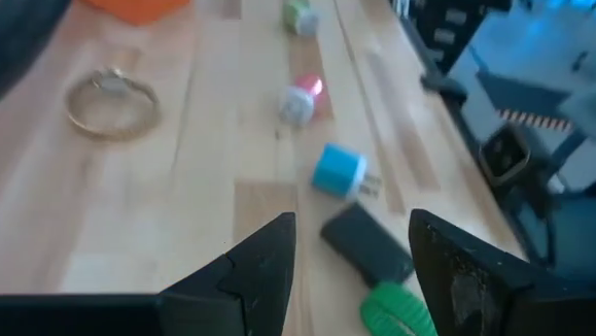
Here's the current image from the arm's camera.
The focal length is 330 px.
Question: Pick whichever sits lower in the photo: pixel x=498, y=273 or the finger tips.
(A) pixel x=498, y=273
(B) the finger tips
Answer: (A) pixel x=498, y=273

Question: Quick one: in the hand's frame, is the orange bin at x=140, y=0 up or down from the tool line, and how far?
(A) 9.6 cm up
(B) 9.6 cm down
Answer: (A) 9.6 cm up

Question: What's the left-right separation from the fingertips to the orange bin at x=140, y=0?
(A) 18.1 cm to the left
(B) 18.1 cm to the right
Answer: (A) 18.1 cm to the left

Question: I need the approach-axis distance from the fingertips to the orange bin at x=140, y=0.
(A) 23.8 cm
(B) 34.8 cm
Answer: (A) 23.8 cm

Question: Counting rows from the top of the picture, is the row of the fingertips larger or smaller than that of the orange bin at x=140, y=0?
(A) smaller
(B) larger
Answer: (B) larger

